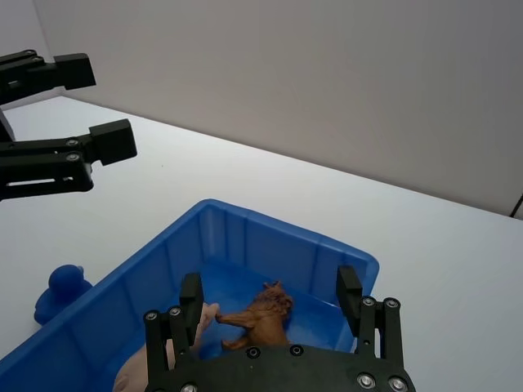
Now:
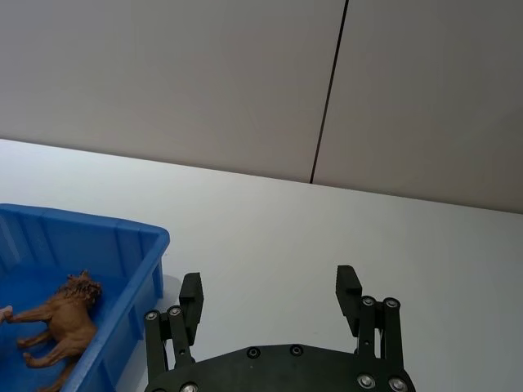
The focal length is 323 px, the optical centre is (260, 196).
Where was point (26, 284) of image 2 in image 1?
[219, 279]
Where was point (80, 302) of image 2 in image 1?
[278, 317]
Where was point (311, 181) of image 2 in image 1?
[512, 215]
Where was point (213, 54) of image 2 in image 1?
[421, 56]
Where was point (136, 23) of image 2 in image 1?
[338, 22]
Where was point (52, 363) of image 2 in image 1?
hidden
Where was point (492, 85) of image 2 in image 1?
out of view
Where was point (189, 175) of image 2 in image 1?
[363, 186]
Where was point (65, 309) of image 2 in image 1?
[266, 322]
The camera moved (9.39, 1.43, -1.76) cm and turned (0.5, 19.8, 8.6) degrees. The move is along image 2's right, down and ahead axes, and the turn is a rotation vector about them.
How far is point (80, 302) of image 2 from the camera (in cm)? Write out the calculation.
In image 1: (278, 317)
Lens distortion: small
With the camera's turn undone = (278, 317) rotated by (-0.5, -19.8, -8.6) degrees = (183, 329)
Shift in x = 183 - 80 = 103 px
Pixels from centre = 183 - 260 = -77 px
Depth = (focal length * move right - pixels from centre * move ahead) / shift = (323 * 9.39 - (-77) * (-1.76)) / 103 = (3032.97 - 135.52) / 103 = 2897.45 / 103 = 28.1 cm
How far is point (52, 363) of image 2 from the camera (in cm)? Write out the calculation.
In image 1: hidden, so can't triangulate
Depth ≈ 23.7 cm
